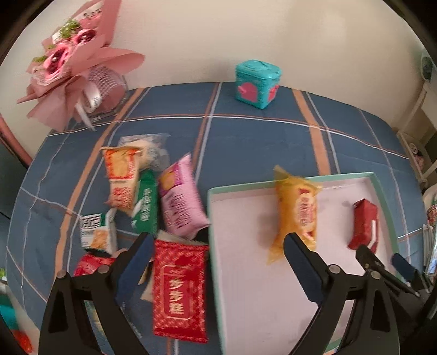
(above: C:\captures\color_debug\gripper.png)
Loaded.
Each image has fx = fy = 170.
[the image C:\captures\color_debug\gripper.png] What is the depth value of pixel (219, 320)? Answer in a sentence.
Pixel (219, 320) is at a depth of 5.0 inches.

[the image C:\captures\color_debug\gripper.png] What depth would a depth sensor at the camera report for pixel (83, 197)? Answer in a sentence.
The distance from the camera to pixel (83, 197) is 9.0 inches.

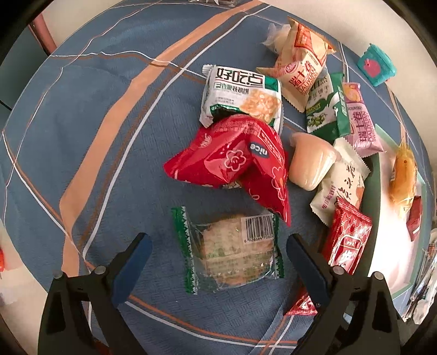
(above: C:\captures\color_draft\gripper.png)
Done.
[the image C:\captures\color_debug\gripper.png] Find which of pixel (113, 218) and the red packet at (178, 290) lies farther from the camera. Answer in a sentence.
Between pixel (113, 218) and the red packet at (178, 290), the greater distance from the camera belongs to pixel (113, 218).

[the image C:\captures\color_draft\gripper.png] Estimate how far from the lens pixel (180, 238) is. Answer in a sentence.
Along the camera's viewing axis, pixel (180, 238) is 4.4 inches out.

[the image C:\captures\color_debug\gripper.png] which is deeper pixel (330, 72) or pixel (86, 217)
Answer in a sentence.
Of pixel (330, 72) and pixel (86, 217), the camera is farther from pixel (330, 72).

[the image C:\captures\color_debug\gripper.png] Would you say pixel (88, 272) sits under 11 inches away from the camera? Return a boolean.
True

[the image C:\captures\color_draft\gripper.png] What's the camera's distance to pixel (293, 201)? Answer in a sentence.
From the lens, pixel (293, 201) is about 5.1 inches away.

